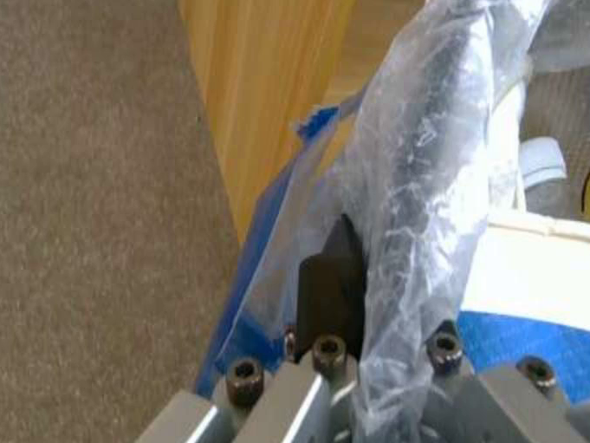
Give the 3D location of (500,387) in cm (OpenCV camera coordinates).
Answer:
(4.1, 2.5, 8.1)

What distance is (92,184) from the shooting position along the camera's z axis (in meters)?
0.43

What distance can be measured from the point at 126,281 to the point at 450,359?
0.35 meters

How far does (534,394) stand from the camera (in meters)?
0.08

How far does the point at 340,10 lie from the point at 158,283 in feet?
0.81

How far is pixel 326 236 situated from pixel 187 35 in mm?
523

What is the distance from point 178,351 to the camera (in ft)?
1.20

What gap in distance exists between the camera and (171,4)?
63.3 centimetres

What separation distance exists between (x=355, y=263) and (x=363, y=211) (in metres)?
0.01

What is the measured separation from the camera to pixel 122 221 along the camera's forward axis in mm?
420

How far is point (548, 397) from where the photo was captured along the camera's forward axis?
0.09 meters

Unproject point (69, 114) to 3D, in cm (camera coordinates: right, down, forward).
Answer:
(-24.2, -8.6, 47.3)

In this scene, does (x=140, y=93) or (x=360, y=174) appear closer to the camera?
(x=360, y=174)

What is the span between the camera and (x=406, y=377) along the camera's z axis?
0.314 ft

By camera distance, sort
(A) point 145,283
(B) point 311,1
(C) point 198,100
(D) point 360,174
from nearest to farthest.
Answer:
(D) point 360,174 → (B) point 311,1 → (A) point 145,283 → (C) point 198,100

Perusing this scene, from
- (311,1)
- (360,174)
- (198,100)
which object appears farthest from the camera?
(198,100)

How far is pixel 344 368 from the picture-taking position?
99 millimetres

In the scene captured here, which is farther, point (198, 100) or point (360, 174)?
point (198, 100)

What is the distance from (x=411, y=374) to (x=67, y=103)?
1.598ft

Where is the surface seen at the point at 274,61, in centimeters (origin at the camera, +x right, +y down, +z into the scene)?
(-1.6, -9.4, 33.9)

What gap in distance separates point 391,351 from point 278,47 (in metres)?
0.27

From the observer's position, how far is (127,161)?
461mm

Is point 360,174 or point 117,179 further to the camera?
point 117,179
